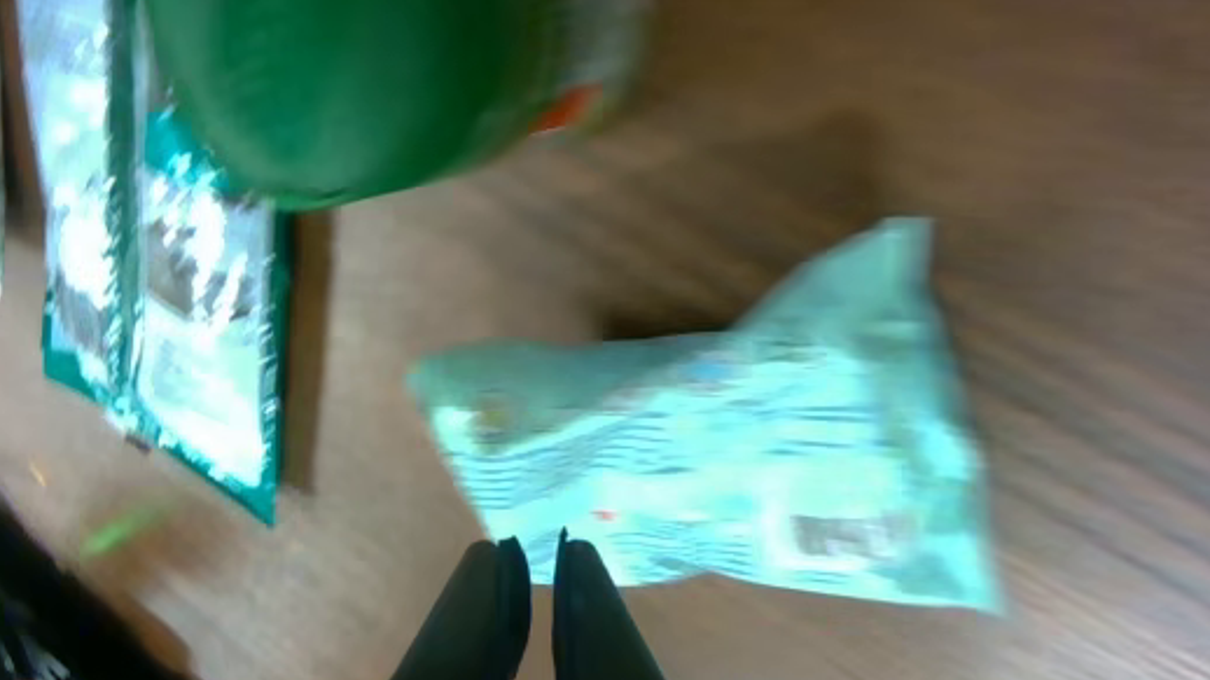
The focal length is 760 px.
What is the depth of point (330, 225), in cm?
24.3
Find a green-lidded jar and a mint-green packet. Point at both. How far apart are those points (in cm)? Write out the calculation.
Green-lidded jar: at (395, 26), depth: about 11.3 cm
Mint-green packet: at (753, 452), depth: about 16.1 cm
Difference in the image plane: about 10.0 cm
Depth difference = 16.1 - 11.3 = 4.8 cm
Total distance = sqrt(difference in the image plane^2 + depth difference^2) = sqrt(10.0^2 + 4.8^2) = 11.1 cm
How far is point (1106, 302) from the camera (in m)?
0.15
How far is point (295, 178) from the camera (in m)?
0.13
